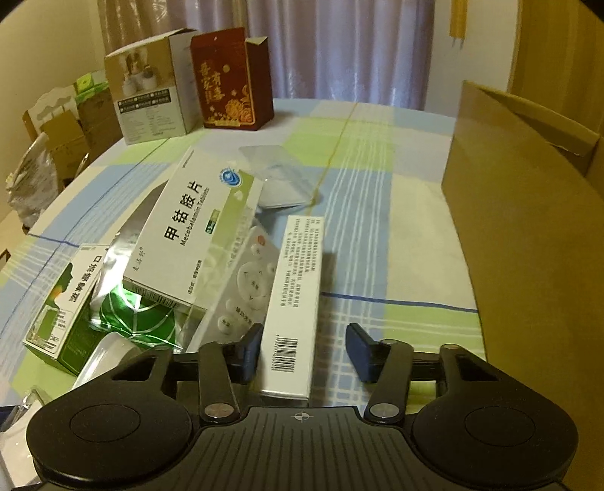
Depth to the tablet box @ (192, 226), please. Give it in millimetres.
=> 181 mm
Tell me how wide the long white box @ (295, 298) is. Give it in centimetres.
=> 2.6 cm
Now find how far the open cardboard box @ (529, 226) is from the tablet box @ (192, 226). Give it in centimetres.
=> 20.8 cm
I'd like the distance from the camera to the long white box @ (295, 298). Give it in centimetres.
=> 15.2 cm
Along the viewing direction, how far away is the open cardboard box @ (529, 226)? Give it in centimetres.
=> 11.7 cm
